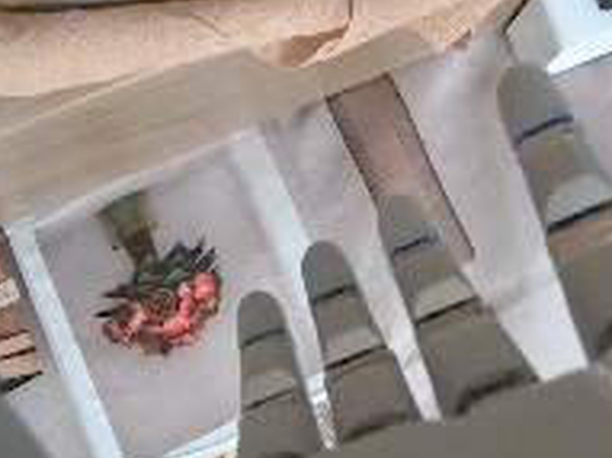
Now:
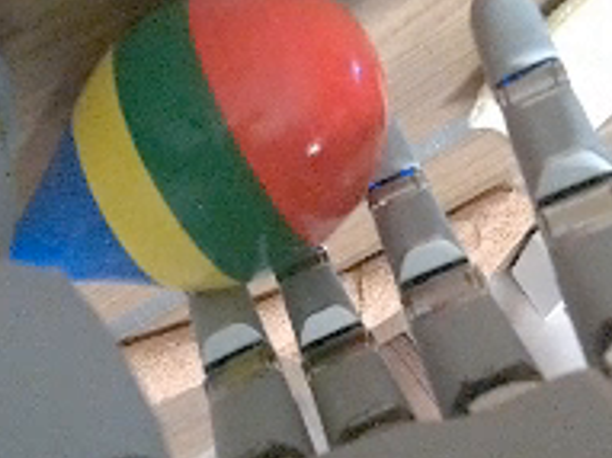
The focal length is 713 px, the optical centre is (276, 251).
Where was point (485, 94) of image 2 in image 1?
out of view
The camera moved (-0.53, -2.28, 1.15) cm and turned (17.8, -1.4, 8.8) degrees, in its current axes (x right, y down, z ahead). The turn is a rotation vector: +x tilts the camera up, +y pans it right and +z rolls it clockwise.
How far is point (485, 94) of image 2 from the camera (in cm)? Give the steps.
In image 1: out of view, so can't triangulate
Depth ≈ 25.0 cm
